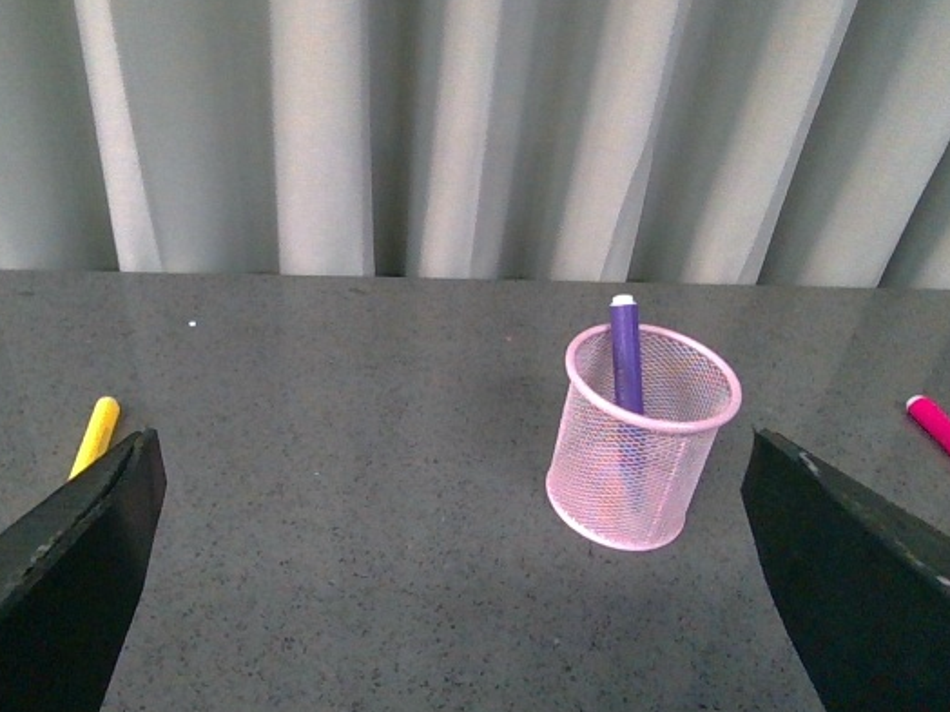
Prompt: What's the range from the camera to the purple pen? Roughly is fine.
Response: Approximately 401 millimetres.

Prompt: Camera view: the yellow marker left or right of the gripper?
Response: Easy: left.

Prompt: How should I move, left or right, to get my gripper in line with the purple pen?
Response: right

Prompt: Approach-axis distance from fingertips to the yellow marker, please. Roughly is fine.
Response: 274 millimetres or so.

